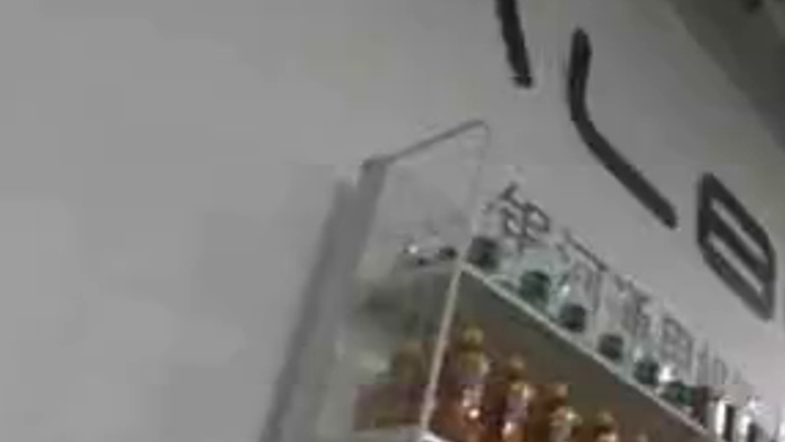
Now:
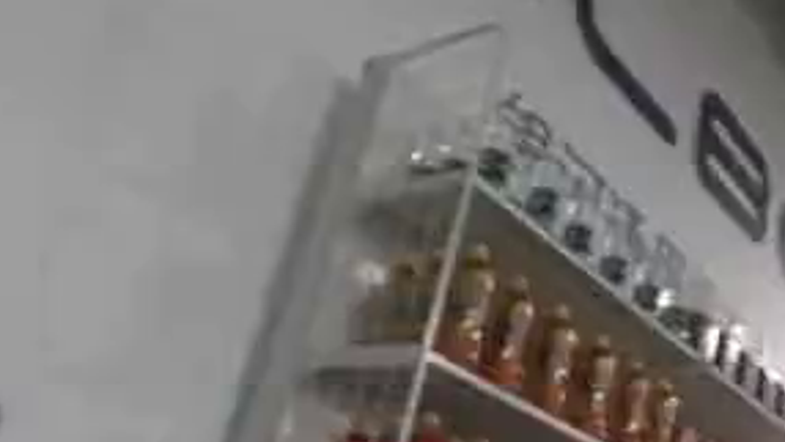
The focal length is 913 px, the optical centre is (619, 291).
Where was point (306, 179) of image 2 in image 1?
[308, 278]
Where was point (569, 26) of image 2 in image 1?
[564, 120]
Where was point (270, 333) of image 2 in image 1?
[277, 426]
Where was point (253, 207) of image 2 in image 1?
[258, 306]
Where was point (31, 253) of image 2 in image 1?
[45, 359]
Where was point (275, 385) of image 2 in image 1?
out of view
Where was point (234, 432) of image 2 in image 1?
out of view
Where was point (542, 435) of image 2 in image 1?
out of view
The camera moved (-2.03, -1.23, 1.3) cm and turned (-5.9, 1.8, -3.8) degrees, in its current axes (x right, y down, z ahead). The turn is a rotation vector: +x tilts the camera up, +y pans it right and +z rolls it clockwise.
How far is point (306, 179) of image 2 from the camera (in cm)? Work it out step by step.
Match in image 1: (308, 278)
Lens distortion: small
Without the rotation = (308, 278) rotated by (5.9, -1.8, 3.8) degrees = (278, 161)
Disparity in x = 278 - 306 = -28 px
Pixels from centre = 278 - 619 = -341 px
Depth = (focal length * move right - pixels from centre * move ahead) / disparity = (913 * (-2.03) - (-341) * 1.3) / (-28) = (-1853.39 - (-443.3)) / (-28) = -1410.09 / (-28) = 50.4 cm
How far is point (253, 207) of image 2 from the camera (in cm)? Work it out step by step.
Match in image 1: (258, 306)
Lens distortion: small
Without the rotation = (258, 306) rotated by (5.9, -1.8, 3.8) degrees = (225, 186)
Disparity in x = 225 - 253 = -28 px
Pixels from centre = 225 - 619 = -394 px
Depth = (focal length * move right - pixels from centre * move ahead) / disparity = (913 * (-2.03) - (-394) * 1.3) / (-28) = (-1853.39 - (-512.2)) / (-28) = -1341.19 / (-28) = 47.9 cm
